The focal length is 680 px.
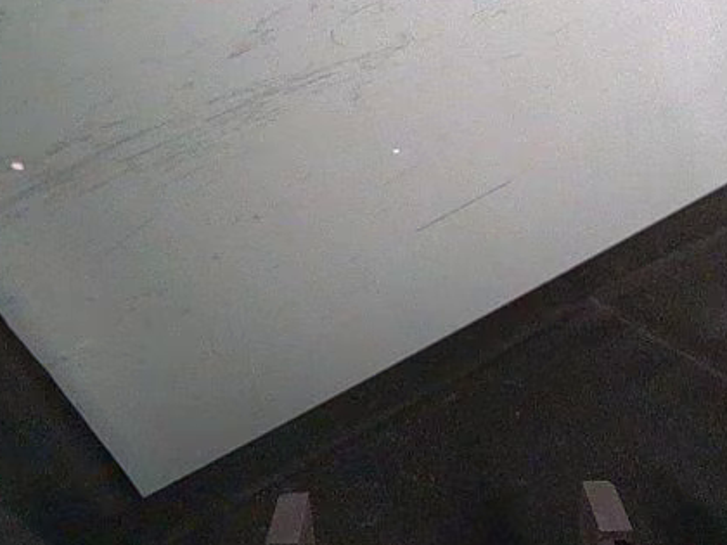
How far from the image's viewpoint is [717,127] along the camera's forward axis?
2.666 ft

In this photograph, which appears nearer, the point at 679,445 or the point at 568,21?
the point at 679,445

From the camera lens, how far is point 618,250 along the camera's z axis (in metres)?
0.446

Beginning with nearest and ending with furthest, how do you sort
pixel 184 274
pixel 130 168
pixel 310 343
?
pixel 130 168 → pixel 184 274 → pixel 310 343

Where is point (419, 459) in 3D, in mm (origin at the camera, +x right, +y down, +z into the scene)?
(30, 98, 363)

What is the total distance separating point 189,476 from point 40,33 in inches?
15.99

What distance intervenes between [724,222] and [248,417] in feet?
1.781

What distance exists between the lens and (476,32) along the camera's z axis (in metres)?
0.692

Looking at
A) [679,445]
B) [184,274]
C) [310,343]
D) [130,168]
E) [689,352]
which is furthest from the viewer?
[310,343]

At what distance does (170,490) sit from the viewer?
434mm

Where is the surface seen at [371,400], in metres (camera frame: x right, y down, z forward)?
(0.005, 0.078, 0.424)

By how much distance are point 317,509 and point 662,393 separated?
18.6 centimetres

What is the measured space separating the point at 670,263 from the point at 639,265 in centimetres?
1.9

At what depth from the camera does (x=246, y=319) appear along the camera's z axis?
2.422 feet

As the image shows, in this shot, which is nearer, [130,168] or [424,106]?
[130,168]

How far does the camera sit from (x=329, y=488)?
0.373m

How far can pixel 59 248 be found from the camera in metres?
0.667

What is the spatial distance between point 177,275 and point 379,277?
0.213 metres

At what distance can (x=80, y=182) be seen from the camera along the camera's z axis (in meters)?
0.650

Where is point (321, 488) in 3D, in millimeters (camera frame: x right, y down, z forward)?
(-22, 116, 376)

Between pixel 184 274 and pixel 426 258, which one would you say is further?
pixel 426 258

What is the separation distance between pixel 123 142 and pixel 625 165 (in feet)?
1.831

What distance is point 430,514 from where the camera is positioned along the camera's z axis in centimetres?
32.8
